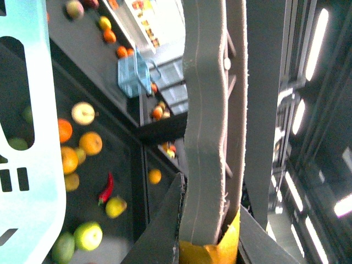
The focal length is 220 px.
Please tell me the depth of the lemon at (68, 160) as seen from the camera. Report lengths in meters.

0.640 m

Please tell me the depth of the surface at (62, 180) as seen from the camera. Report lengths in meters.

0.230 m

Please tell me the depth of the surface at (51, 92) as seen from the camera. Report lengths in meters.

0.214 m

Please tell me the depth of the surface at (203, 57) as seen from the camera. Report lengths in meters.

0.059 m

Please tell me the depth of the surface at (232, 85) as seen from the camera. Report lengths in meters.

0.064 m

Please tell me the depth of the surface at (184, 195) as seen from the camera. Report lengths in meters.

0.086 m

